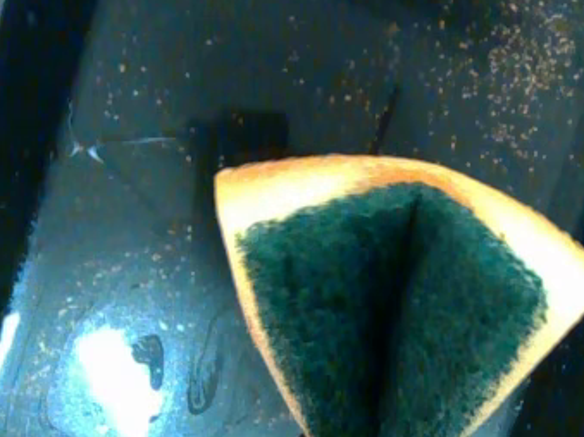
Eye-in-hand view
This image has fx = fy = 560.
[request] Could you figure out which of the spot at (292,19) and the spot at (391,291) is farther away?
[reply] the spot at (292,19)
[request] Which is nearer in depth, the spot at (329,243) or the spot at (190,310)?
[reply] the spot at (329,243)
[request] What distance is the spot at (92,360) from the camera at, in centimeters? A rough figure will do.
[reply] approximately 18 centimeters
